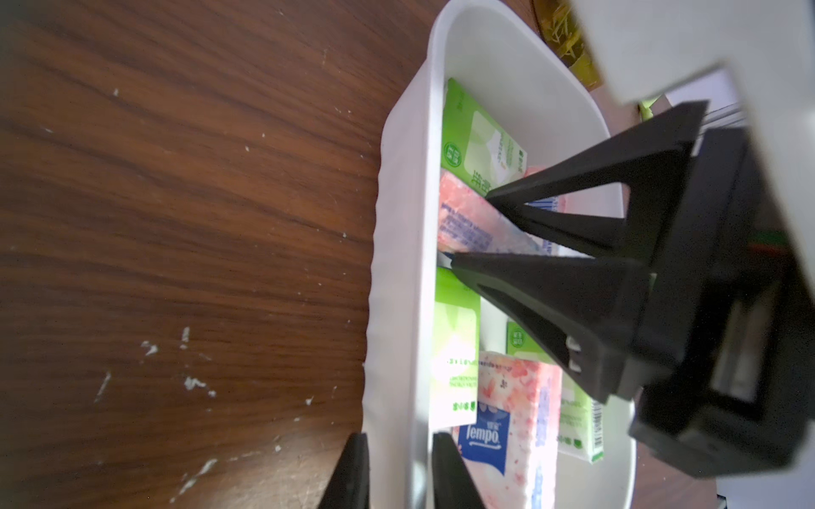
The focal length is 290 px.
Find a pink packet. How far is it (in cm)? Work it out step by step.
Pixel: (507, 446)
Edges: (456, 428), (557, 434)
Size in pixels = sqrt((557 - 456)**2 + (434 - 428)**2) = 101 px
Physical size ~ 5.1 cm
Depth = focal length * physical size / size in pixels = 290 * 5.1 / 101 = 14.6 cm
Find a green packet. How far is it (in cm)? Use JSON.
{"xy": [581, 410], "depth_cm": 16.5}
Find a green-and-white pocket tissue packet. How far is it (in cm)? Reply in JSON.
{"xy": [456, 313], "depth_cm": 14.3}
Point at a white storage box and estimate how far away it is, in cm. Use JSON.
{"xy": [485, 50], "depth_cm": 14.7}
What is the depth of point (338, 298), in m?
0.143
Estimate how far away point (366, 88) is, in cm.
16.3
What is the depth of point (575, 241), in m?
0.139
